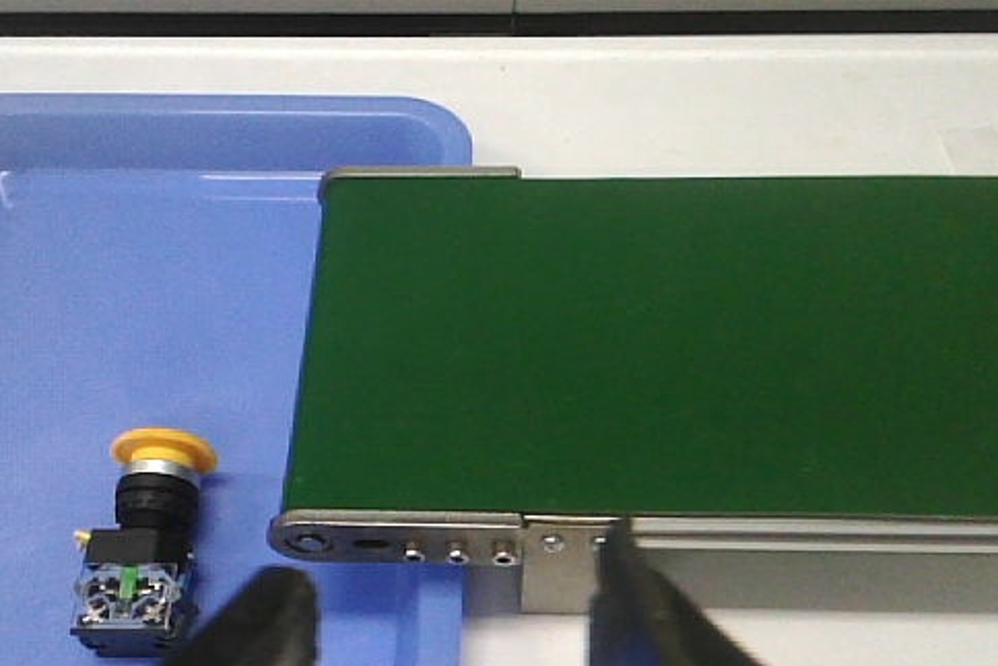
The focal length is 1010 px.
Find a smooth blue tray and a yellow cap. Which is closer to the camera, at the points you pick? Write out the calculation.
Smooth blue tray: pixel (83, 267), depth ≈ 46.5 cm
Yellow cap: pixel (184, 448), depth ≈ 37.7 cm
Comparison: 37.7 < 46.5
Answer: yellow cap
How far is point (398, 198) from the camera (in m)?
0.391
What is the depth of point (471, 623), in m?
0.365
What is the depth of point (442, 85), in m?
0.533
